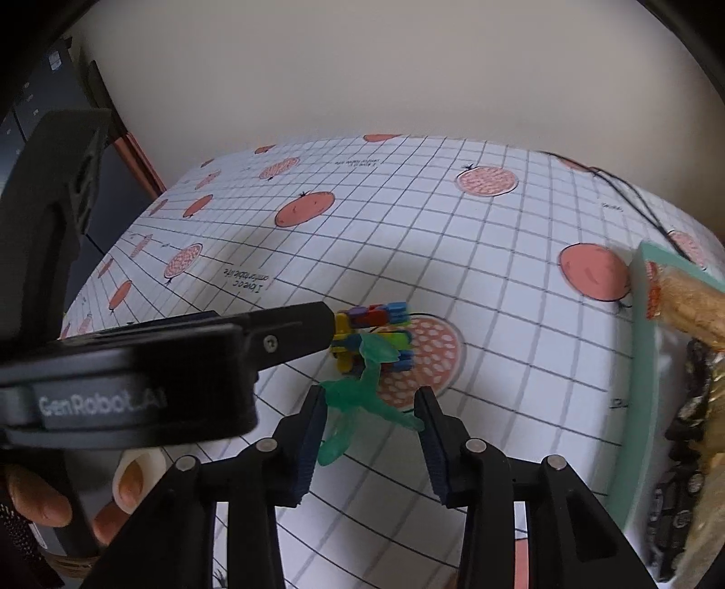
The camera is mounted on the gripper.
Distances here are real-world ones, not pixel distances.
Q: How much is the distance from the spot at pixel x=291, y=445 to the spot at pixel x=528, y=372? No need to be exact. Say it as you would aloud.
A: five inches
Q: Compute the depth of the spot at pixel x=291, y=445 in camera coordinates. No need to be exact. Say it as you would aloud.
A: three inches
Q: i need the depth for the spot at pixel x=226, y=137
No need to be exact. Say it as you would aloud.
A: twenty-five inches
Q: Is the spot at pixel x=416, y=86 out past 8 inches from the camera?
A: yes
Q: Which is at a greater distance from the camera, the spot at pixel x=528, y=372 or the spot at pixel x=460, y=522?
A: the spot at pixel x=528, y=372
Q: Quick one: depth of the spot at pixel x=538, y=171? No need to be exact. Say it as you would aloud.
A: ten inches
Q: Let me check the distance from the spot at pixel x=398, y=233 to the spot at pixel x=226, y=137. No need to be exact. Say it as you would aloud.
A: thirty-one inches
